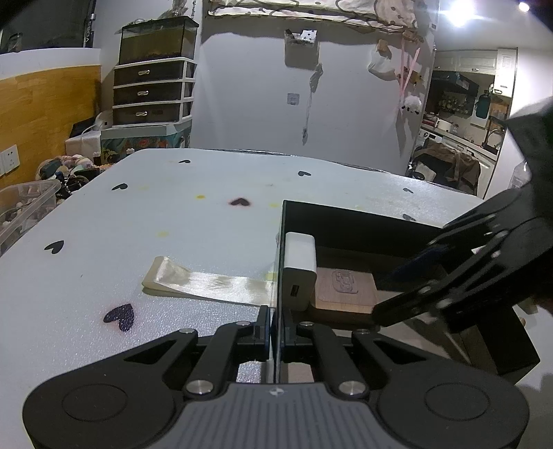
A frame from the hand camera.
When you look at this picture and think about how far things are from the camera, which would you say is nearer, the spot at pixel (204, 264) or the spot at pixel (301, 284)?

spot at pixel (301, 284)

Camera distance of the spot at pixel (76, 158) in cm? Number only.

74.5

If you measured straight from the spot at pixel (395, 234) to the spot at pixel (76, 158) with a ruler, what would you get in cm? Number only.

110.4

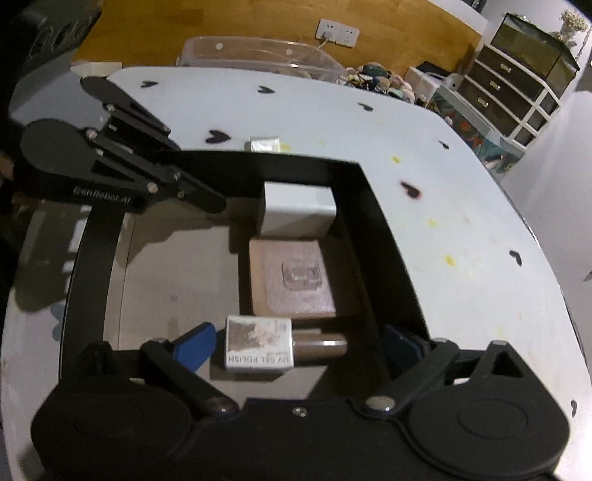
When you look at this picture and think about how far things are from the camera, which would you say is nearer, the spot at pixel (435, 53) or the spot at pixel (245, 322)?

spot at pixel (245, 322)

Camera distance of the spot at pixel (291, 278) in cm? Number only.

18.6

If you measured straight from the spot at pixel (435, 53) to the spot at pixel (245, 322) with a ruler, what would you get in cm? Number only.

137.5

